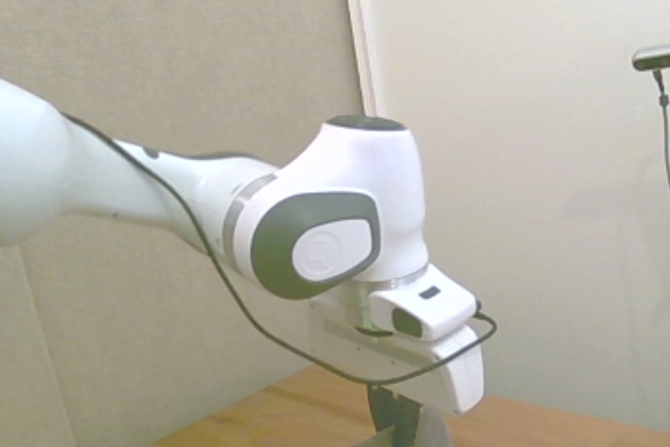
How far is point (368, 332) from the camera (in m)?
0.688
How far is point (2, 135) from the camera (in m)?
0.427
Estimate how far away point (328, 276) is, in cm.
58.9
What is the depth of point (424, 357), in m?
0.675
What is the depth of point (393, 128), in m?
0.612
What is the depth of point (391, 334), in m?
0.684
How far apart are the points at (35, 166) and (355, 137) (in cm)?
23.5
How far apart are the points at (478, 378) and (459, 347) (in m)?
0.040
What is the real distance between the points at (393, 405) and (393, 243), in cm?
18.0
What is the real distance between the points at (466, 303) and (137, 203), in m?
0.281
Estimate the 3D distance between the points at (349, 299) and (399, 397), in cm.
12.0
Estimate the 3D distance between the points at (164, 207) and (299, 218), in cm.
13.6
